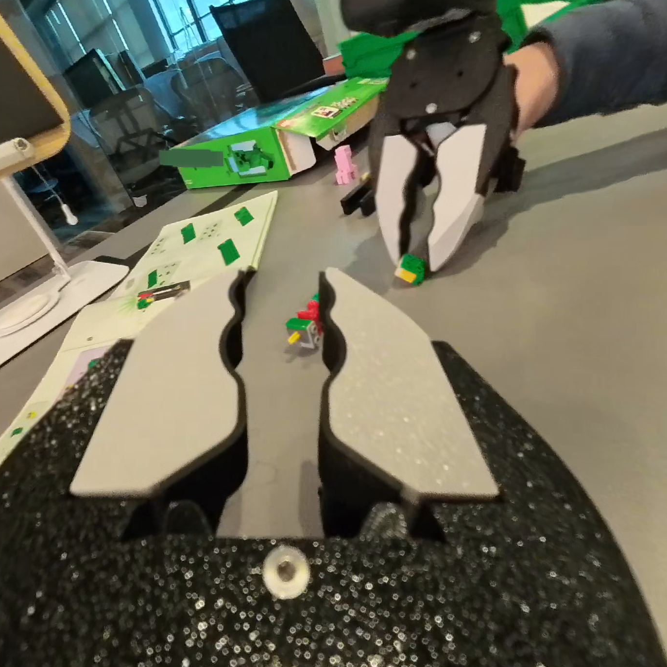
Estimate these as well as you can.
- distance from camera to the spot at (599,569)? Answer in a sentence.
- The spot at (599,569) sits about 2.5 inches away.
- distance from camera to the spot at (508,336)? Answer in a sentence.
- The spot at (508,336) sits about 8.8 inches away.
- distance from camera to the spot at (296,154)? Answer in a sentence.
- The spot at (296,154) sits about 20.4 inches away.
